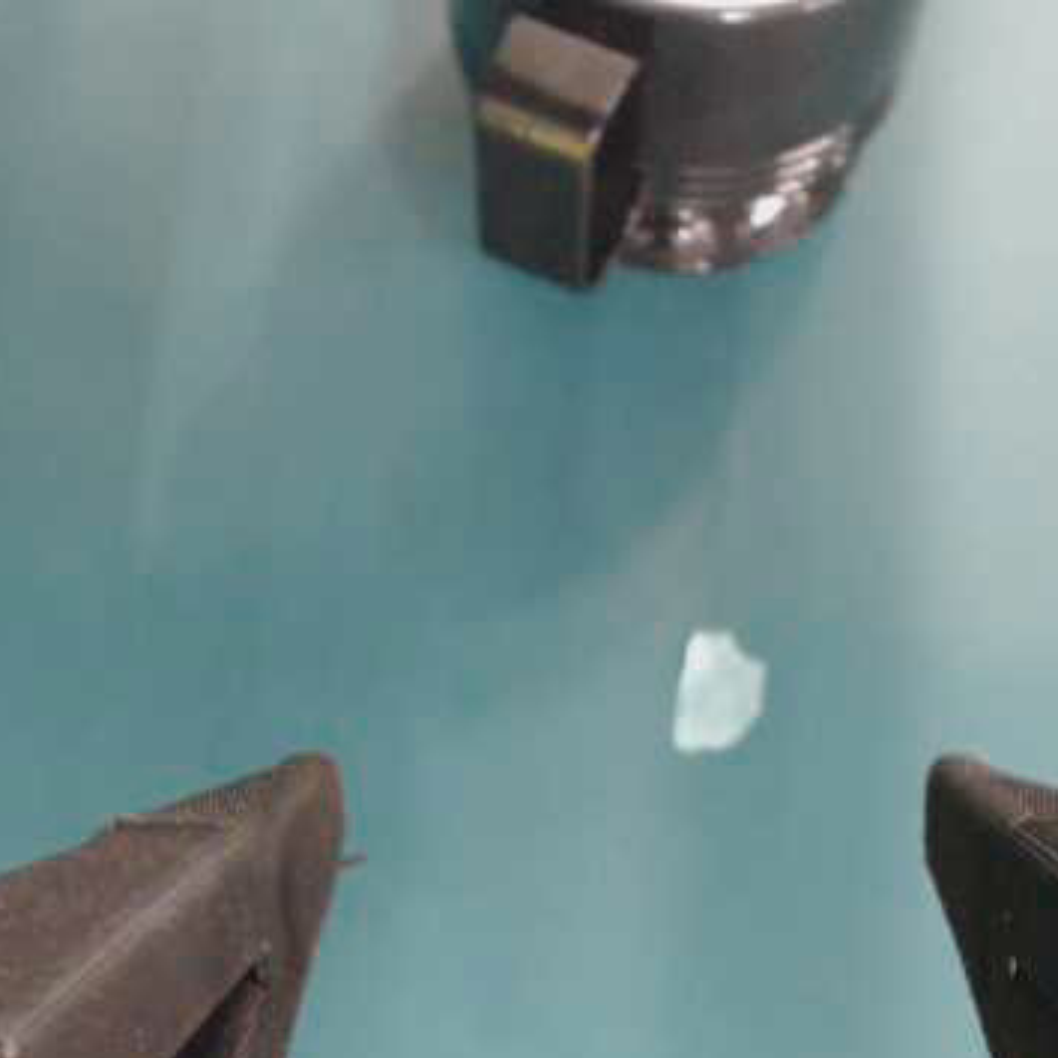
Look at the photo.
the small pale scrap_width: 1.3 cm
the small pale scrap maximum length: 1.8 cm
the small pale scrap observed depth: 27.5 cm
